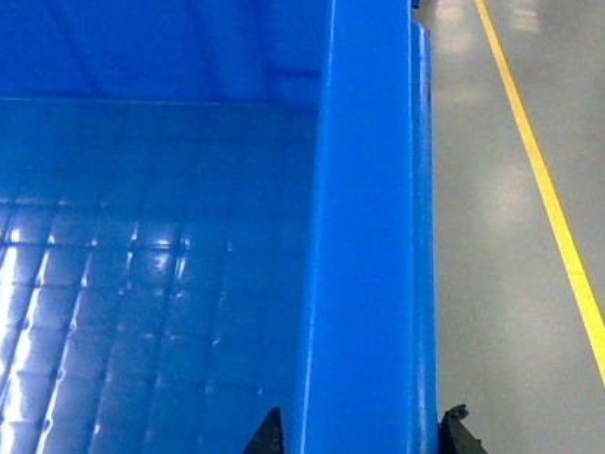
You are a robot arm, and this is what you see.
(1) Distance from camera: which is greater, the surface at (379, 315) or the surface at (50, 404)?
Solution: The surface at (50, 404).
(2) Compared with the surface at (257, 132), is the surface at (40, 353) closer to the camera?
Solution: Yes.
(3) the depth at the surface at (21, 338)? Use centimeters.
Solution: Approximately 25.1 centimeters.
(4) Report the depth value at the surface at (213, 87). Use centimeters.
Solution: Approximately 29.4 centimeters.
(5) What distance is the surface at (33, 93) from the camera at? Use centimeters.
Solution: Approximately 31.1 centimeters.
